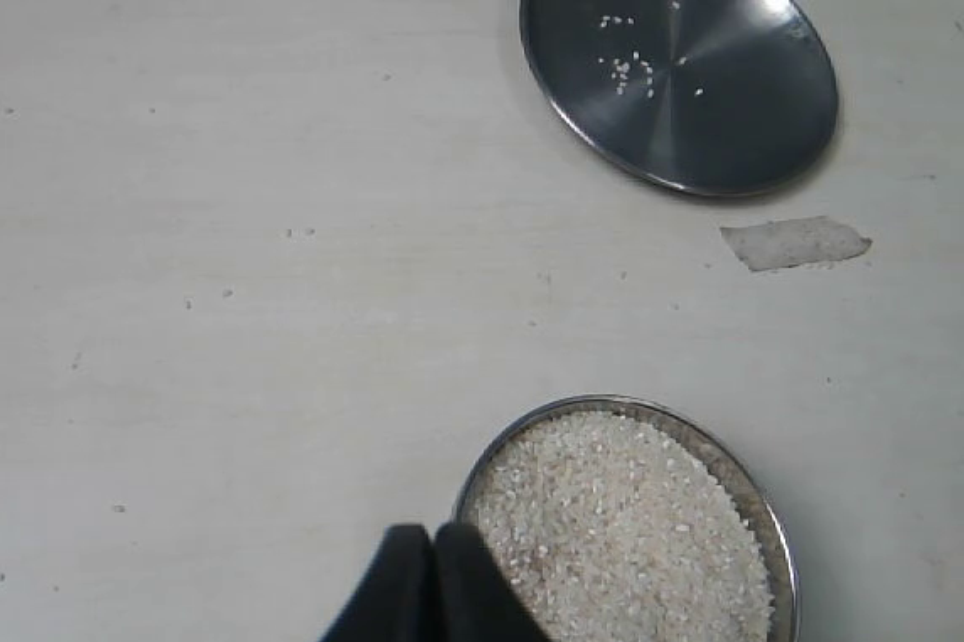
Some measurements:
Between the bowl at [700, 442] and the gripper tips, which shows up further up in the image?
The bowl at [700, 442]
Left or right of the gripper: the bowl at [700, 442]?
Right
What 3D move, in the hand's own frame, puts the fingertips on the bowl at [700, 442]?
Right 11.7 cm, down 8.2 cm, forward 21.9 cm
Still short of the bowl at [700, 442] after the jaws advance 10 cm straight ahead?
Yes
